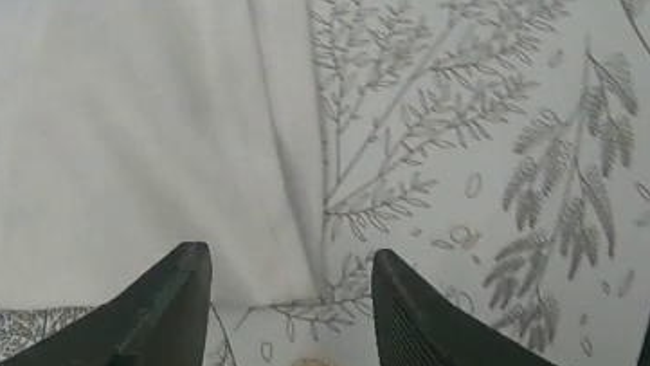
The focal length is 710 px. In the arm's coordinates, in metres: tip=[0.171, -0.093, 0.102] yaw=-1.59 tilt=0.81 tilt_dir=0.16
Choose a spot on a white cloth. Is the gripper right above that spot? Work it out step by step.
White cloth: at (20, 29)
Going straight down, the gripper lands at: (339, 207)
Error right in the picture: about -0.117 m
Error up in the picture: about 0.062 m
Picture right, in the arm's axes = (cos(yaw), sin(yaw)) = (cos(-1.59), sin(-1.59)) = (-0.019, -1.000)
Picture up, in the arm's axes = (-sin(yaw), cos(yaw)) = (1.000, -0.019)
Move = error right * picture right + error up * picture up = -0.117 * (-0.019, -1.000) + 0.062 * (1.000, -0.019) = (0.064, 0.116) m
New position = tip + move = (0.171, -0.093) + (0.064, 0.116) = (0.235, 0.023) m
Length of the move = sqrt(0.064^2 + 0.116^2) = 0.132 m
Lined up (within 0.02 m)? 0.132 >= 0.02, so no
